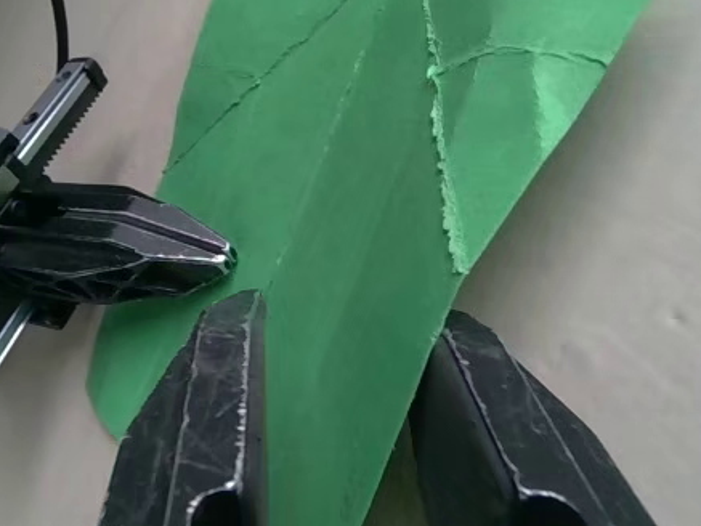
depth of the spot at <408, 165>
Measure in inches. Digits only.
4.2

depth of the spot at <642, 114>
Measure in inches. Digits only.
3.8

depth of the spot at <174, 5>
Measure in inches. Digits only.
9.0

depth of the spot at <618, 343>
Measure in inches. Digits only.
3.6

